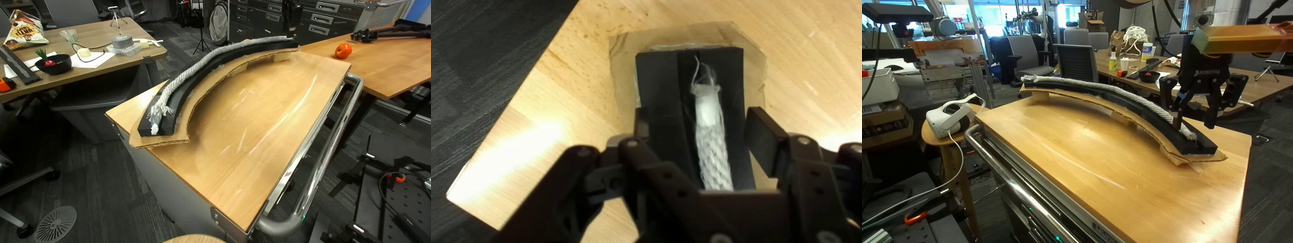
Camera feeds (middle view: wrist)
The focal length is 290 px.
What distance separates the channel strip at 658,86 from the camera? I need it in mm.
Estimated at 174 mm.
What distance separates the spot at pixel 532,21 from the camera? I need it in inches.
Depth: 41.7 in.
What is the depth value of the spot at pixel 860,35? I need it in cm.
I'd estimate 22.1 cm.
